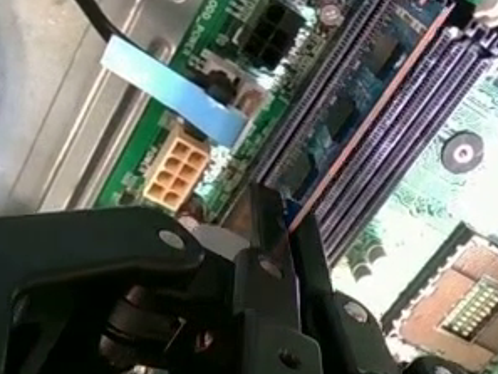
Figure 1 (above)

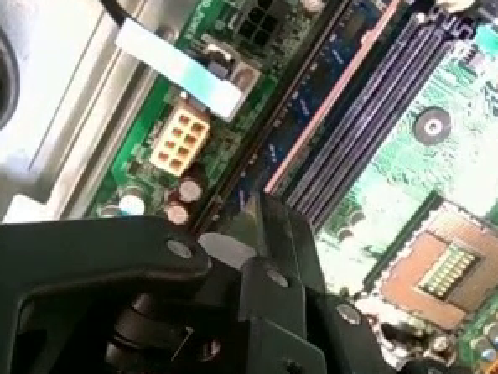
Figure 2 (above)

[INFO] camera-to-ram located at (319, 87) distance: 18.0 cm
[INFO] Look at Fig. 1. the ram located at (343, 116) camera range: 17.1 cm
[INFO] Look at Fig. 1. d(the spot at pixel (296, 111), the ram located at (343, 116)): 1.2 cm
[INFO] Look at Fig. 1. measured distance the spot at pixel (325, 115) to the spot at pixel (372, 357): 7.6 cm
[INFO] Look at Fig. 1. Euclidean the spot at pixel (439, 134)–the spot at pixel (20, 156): 11.7 cm
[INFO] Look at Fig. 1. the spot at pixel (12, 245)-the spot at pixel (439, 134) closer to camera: the spot at pixel (12, 245)
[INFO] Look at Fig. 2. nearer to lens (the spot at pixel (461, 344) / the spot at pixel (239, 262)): the spot at pixel (239, 262)
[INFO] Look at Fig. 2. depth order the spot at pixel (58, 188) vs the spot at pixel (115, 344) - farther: the spot at pixel (58, 188)
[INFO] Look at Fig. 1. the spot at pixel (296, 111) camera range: 16.9 cm
